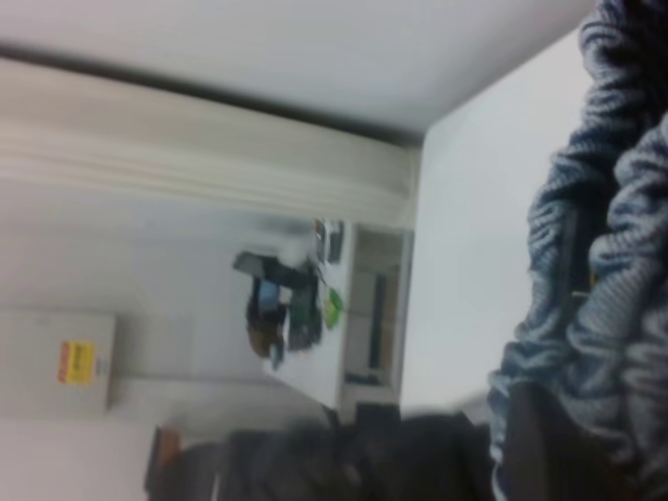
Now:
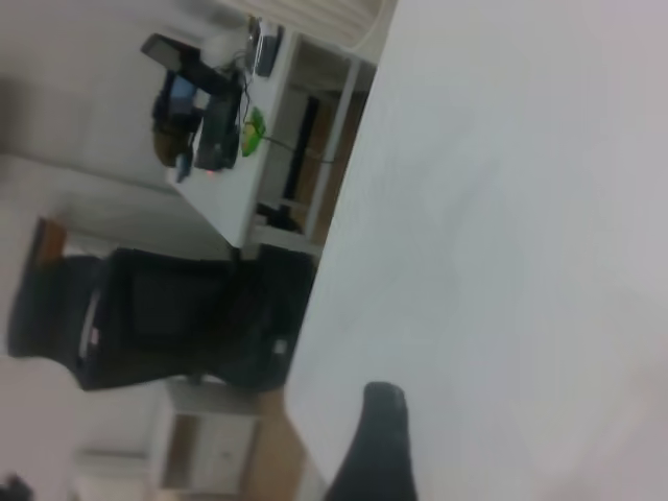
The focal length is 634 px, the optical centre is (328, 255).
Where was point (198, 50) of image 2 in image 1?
[276, 257]
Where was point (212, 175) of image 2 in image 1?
[303, 354]
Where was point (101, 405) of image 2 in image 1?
out of view
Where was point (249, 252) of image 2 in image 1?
[347, 415]
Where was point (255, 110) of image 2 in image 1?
[331, 290]
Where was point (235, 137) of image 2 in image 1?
[318, 316]
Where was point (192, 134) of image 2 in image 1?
[280, 325]
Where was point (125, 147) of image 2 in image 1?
[224, 351]
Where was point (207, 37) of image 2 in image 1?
[282, 245]
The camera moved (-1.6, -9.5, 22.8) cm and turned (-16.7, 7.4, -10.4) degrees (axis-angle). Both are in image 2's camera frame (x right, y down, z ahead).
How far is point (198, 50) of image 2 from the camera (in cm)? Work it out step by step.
Match in image 1: (276, 257)
Lens distortion: small
Without the rotation = (276, 257) rotated by (16.7, -7.4, 10.4) degrees = (206, 48)
Parallax in x = 206 - 198 = 8 px, too small to triangulate
Depth by eye ≈ 247.3 cm
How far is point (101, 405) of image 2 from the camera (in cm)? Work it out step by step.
Match in image 1: out of view, so can't triangulate
Depth by eye ≈ 308.1 cm
